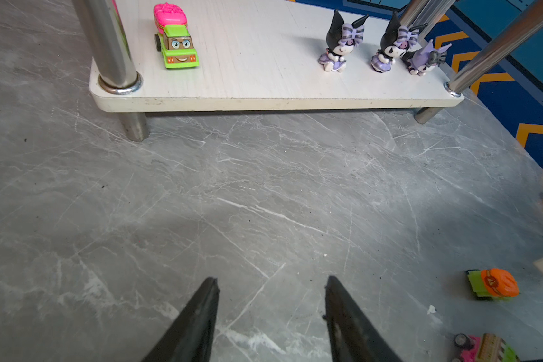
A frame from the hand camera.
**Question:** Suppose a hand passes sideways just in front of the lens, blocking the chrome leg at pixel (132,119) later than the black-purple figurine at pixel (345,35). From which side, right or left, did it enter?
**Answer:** Right

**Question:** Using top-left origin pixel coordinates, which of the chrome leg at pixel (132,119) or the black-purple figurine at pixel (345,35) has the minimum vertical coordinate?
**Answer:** The black-purple figurine

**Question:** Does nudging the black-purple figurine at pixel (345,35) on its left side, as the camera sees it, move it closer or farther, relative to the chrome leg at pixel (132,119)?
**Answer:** Farther

